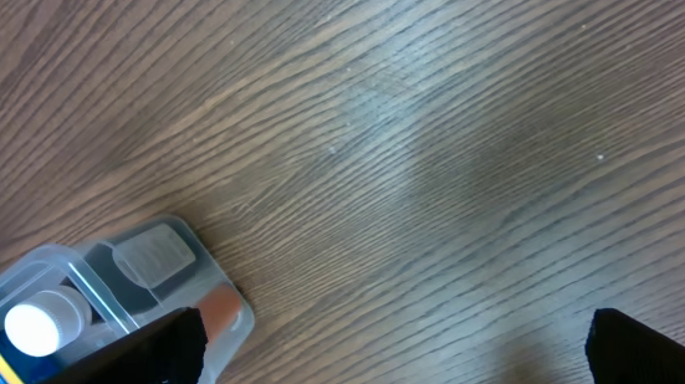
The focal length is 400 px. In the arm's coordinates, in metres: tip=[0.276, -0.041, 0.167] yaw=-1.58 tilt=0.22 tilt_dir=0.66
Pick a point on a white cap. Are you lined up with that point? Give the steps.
White cap: at (50, 317)
Where the gripper would land: (429, 167)
Gap right in the picture ≈ -0.181 m
Gap up in the picture ≈ -0.058 m
Picture right, in the arm's axes = (cos(yaw), sin(yaw)) = (cos(-1.58), sin(-1.58)) = (-0.009, -1.000)
Picture up, in the arm's axes = (-sin(yaw), cos(yaw)) = (1.000, -0.009)
Move = gap right × picture right + gap up × picture up = -0.181 × (-0.009, -1.000) + (-0.058) × (1.000, -0.009) = (-0.056, 0.182) m
New position = tip + move = (0.276, -0.041) + (-0.056, 0.182) = (0.220, 0.141) m
Distance to move = √((-0.056)² + 0.182²) = 0.190 m
Lined up (within 0.02 m)? 0.190 ≥ 0.02, so no
